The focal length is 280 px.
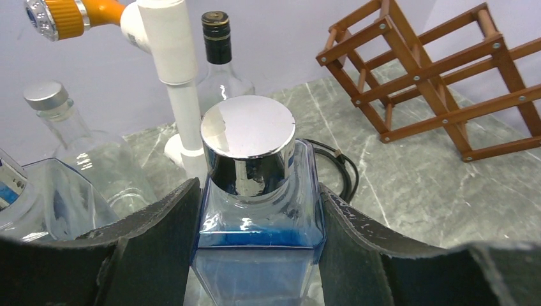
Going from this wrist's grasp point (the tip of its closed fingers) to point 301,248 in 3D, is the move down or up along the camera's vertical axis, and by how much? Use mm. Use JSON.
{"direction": "down", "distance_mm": 18}

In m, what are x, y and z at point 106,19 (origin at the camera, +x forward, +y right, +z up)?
(0.250, -0.150, 0.124)

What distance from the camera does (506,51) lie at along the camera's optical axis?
38.6cm

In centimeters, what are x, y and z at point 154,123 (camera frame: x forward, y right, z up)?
(57.4, -24.2, 6.6)

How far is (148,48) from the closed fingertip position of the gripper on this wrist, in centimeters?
15.1

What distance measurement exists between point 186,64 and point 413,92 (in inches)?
21.30

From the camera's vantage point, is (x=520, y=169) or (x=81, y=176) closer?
(x=81, y=176)

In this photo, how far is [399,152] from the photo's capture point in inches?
21.46

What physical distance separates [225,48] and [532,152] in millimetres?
647

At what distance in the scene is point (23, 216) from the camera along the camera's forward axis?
0.13m

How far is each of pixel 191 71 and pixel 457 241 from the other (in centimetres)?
45.5

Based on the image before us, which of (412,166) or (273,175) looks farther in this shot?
(412,166)

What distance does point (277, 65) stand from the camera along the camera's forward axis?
625 mm

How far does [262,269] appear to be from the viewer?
0.12m

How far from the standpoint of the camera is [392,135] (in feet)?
1.78

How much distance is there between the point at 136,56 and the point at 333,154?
40.0 centimetres

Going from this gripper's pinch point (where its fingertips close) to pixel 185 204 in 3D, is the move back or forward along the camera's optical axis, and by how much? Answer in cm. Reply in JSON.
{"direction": "back", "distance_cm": 3.4}

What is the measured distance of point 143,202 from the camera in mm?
421

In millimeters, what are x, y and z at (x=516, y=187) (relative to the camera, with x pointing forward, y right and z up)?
(495, 448, -60)

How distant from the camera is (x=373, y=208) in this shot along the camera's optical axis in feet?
1.50

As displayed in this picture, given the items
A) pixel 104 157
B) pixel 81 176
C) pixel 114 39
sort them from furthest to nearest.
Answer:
pixel 114 39, pixel 104 157, pixel 81 176

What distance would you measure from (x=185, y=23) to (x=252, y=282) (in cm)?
18.6

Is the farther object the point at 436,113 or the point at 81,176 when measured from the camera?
the point at 436,113

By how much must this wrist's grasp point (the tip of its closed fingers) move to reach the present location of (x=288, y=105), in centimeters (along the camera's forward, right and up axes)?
(48.5, 4.8, 13.1)

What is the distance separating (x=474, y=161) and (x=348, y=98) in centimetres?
28.7

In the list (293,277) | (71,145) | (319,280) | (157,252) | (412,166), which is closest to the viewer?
(157,252)

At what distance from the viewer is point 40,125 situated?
1.573 feet
